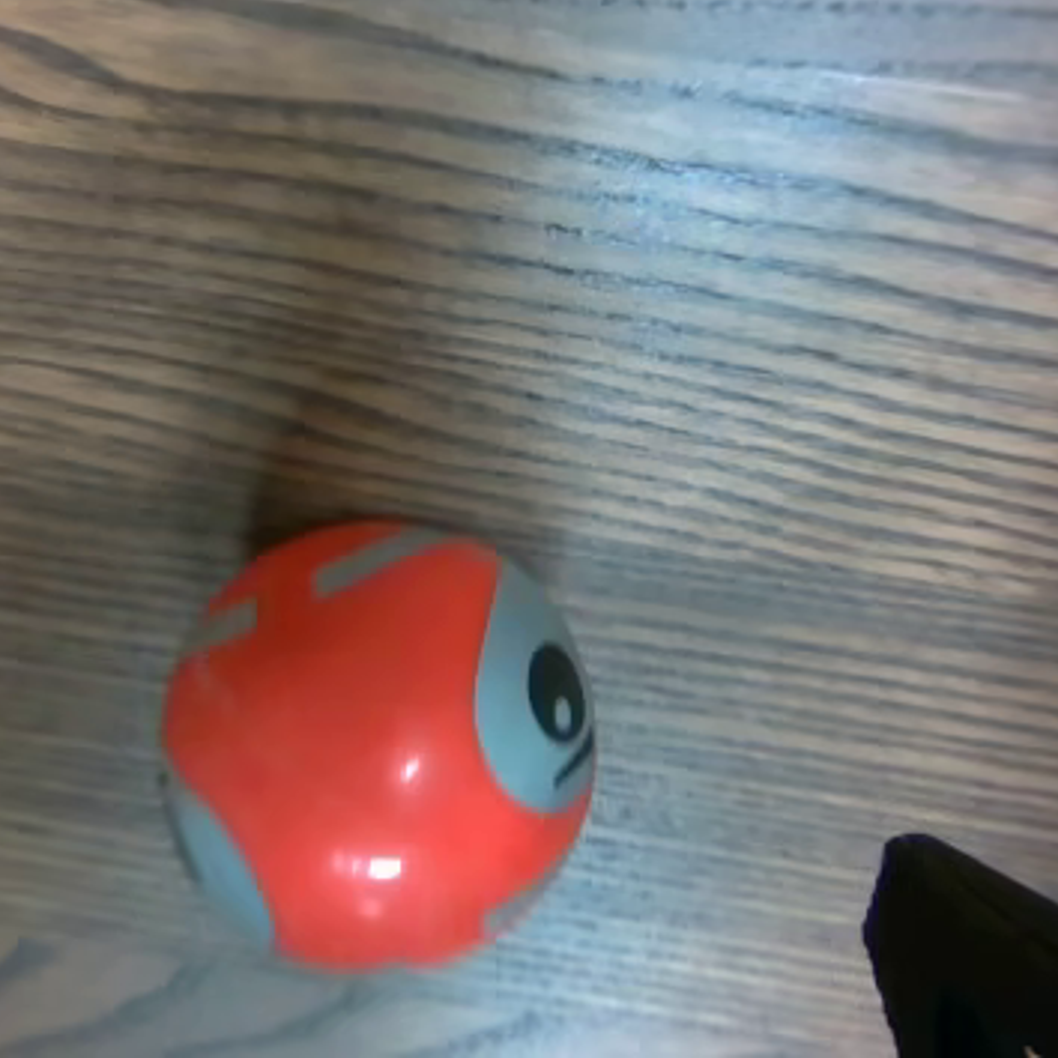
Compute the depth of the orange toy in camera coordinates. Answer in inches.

roughly 4.2 inches

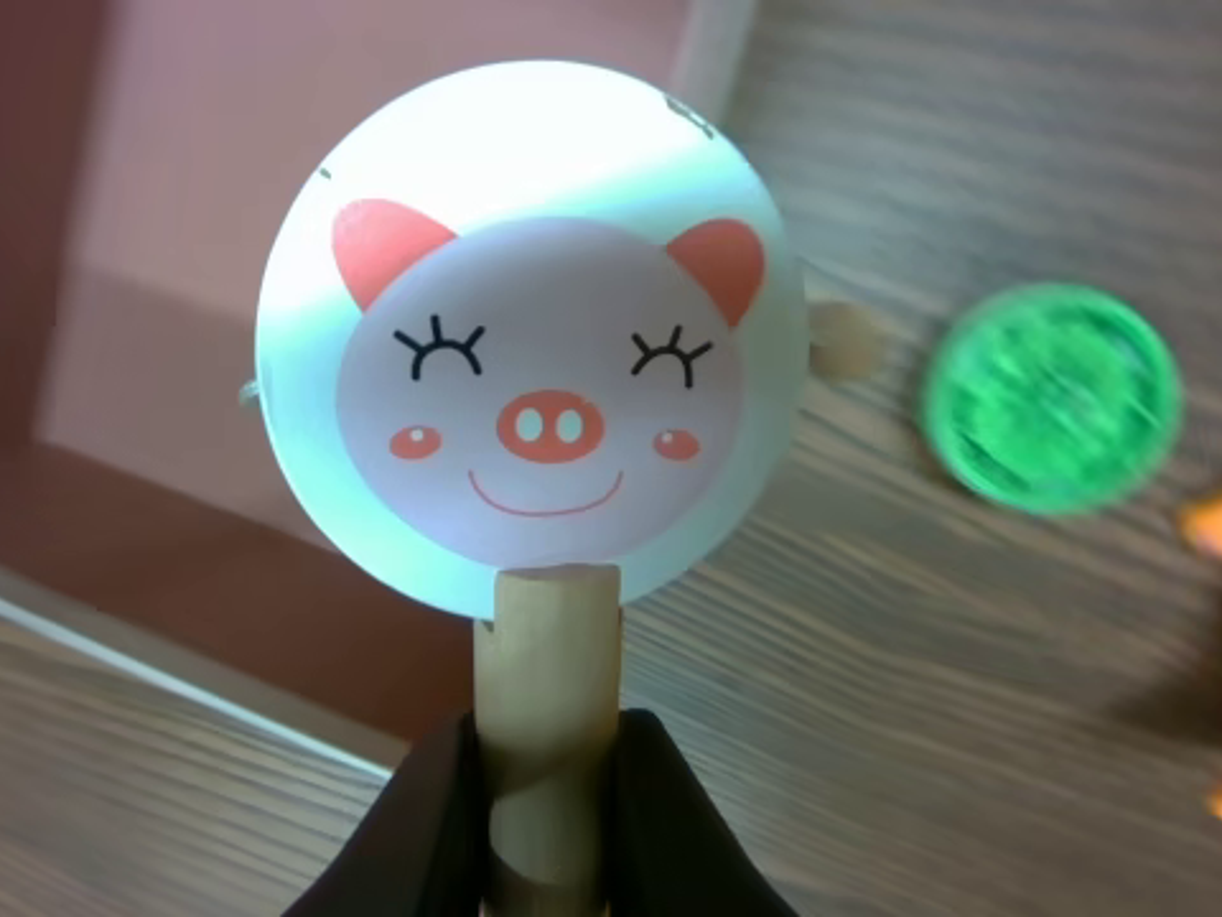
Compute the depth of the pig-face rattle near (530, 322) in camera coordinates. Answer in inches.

roughly 3.2 inches

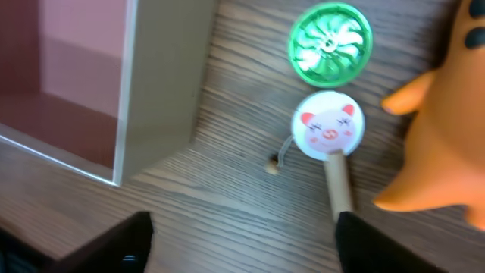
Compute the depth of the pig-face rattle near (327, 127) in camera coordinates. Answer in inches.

roughly 6.7 inches

